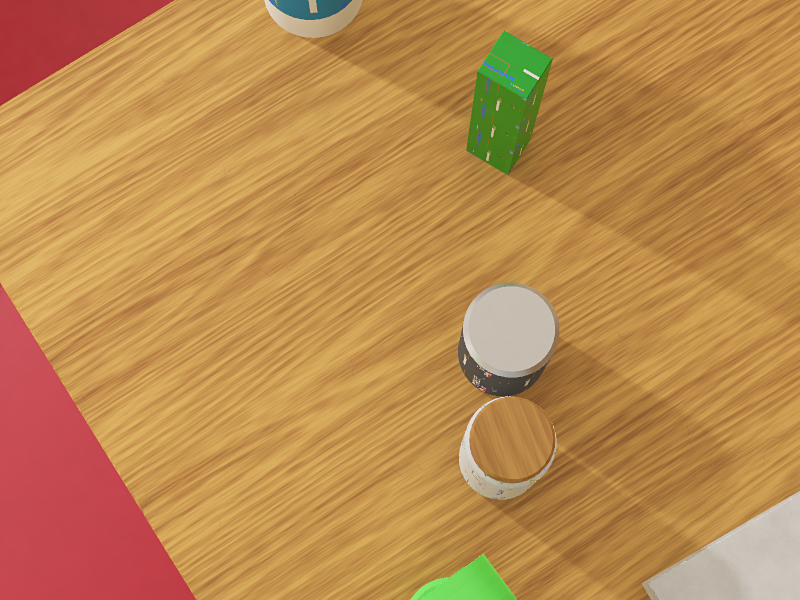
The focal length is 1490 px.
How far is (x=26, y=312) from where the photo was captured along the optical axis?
1.248 metres

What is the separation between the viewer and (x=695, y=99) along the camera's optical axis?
50.62 inches

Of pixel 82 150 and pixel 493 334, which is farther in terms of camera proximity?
pixel 82 150

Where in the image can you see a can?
(507, 338)

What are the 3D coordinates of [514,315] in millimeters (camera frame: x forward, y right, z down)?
(1135, 87, 12)

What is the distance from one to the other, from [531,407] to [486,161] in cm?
27.1

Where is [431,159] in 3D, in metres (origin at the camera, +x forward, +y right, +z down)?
(1.275, 0.027, -0.120)

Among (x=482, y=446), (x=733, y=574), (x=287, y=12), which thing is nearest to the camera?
(x=482, y=446)

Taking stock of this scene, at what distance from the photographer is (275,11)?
50.08 inches

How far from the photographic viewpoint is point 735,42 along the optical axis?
1296 millimetres

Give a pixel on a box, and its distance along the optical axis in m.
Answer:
(507, 101), 1.109 m

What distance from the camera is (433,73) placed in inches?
50.82

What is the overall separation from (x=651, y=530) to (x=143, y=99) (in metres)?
0.563

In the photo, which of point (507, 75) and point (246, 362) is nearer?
point (507, 75)

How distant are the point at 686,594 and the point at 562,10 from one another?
50.9cm

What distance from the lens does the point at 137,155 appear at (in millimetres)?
1276

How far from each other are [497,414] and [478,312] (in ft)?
0.296

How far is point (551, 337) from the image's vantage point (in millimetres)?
1131

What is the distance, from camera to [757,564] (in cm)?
117.2
